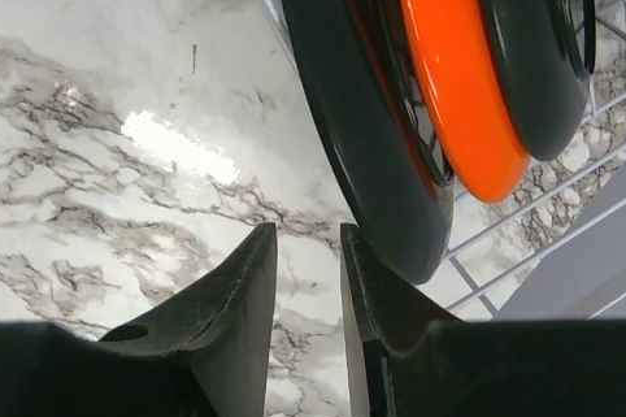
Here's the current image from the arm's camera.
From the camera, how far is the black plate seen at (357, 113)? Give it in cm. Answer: 13.4
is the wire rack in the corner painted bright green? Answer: no, the wire rack is white or light grey.
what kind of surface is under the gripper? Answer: a marble-look countertop
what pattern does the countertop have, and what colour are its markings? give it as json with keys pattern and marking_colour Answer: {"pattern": "marbled veins", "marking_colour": "grey-brown"}
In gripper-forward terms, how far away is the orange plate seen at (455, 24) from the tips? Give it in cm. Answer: 4.7
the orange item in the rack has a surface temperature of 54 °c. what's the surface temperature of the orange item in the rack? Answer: the orange item's surface temperature is 54 °c.
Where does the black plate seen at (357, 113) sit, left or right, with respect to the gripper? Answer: right
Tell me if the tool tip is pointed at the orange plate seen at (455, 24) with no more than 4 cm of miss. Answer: no
